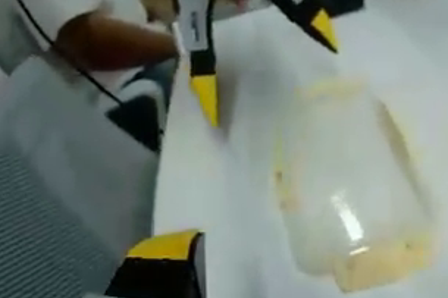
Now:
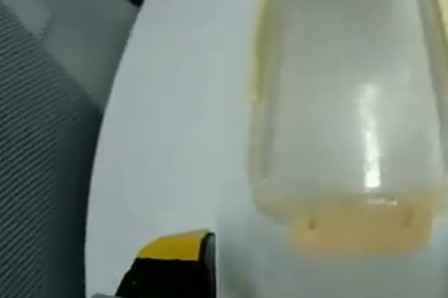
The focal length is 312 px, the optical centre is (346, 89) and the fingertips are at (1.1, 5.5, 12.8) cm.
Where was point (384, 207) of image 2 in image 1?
[392, 246]
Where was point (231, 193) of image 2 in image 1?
[281, 272]
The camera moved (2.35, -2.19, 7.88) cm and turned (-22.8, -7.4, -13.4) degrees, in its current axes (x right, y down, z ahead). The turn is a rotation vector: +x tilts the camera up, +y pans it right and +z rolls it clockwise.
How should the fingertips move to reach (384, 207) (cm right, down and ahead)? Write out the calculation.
Same point in image 1: (392, 246)
Lens distortion: too large to triangulate
Depth ≈ 14.3 cm
Right of the camera ≈ 1.8 cm
Down from the camera ≈ 5.7 cm
Offset = (right, down, depth) − fingertips = (1.8, 5.7, 14.3) − (1.1, 5.5, 12.8) = (0.7, 0.2, 1.5) cm
Would closing now pinch that exact spot? no
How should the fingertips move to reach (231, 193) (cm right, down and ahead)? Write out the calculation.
Same point in image 1: (281, 272)
Lens distortion: too large to triangulate
Depth ≈ 14.9 cm
Right of the camera ≈ -6.0 cm
Down from the camera ≈ 5.4 cm
Offset = (right, down, depth) − fingertips = (-6.0, 5.4, 14.9) − (1.1, 5.5, 12.8) = (-7.1, -0.1, 2.1) cm
Would closing now pinch that exact spot? no
